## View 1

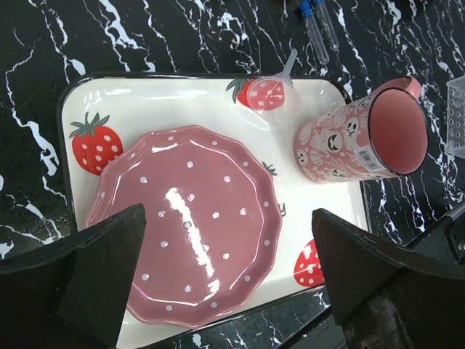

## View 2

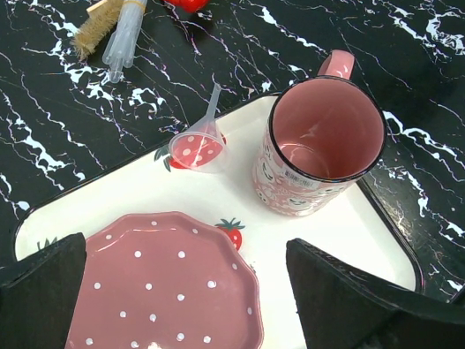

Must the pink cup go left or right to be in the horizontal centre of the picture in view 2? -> left
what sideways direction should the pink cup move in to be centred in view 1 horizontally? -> left
